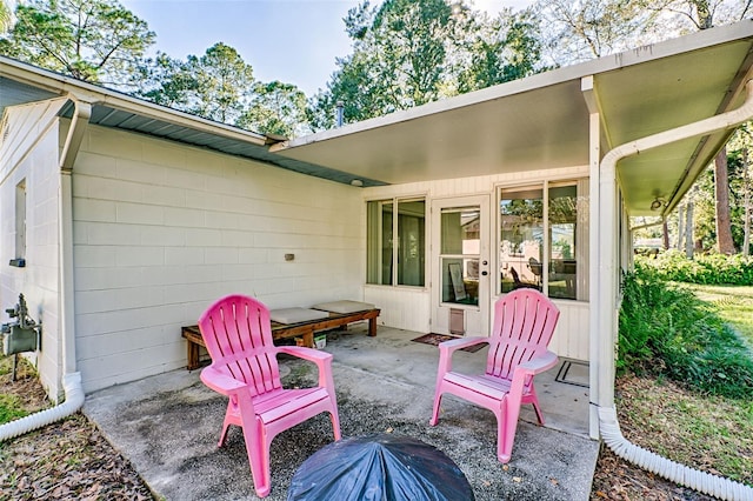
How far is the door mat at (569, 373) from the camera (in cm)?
393.0
